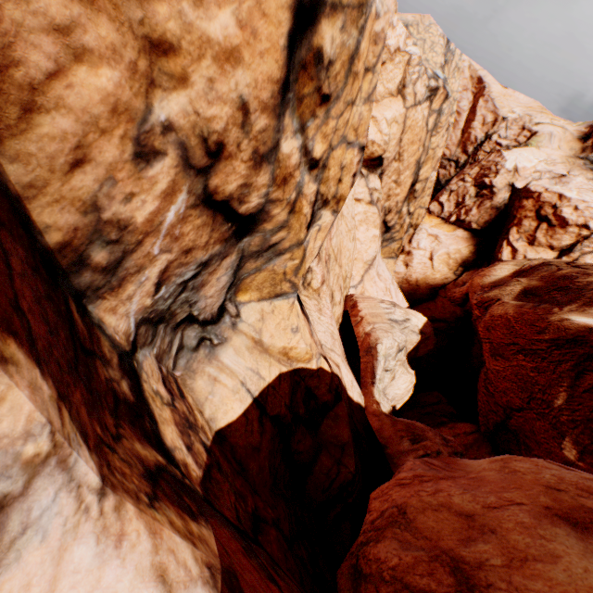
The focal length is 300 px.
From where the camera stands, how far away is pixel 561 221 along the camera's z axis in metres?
28.2

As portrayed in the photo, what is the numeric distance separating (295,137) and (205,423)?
770 centimetres

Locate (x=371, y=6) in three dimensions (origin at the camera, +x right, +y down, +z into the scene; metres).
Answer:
(1.63, -6.34, 6.50)

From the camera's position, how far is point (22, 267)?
3125mm

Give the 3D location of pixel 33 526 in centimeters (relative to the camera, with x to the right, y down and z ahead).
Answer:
(-205, 179, 231)

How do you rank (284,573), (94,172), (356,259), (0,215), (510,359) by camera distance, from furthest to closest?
1. (356,259)
2. (510,359)
3. (284,573)
4. (94,172)
5. (0,215)

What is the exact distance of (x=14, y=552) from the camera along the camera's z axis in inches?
85.6

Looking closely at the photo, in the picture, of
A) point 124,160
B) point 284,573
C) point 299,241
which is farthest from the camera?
point 299,241

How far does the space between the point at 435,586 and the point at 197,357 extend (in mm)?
7335

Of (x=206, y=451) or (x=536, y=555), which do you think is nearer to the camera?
(x=536, y=555)

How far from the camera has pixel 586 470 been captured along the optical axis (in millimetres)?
12219

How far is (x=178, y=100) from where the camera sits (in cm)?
440

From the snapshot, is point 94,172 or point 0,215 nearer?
point 0,215

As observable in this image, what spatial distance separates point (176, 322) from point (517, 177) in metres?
40.3

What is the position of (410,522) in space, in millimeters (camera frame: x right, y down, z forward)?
(2270, 4476, 5883)

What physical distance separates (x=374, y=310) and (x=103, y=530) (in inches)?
722

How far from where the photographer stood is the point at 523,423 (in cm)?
1514

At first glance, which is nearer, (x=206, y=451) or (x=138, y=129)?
(x=138, y=129)

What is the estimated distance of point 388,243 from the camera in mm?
34625

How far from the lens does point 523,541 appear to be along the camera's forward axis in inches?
200

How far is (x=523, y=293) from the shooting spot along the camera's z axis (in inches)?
728

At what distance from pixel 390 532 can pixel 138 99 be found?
27.5 feet

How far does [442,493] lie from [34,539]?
698 cm
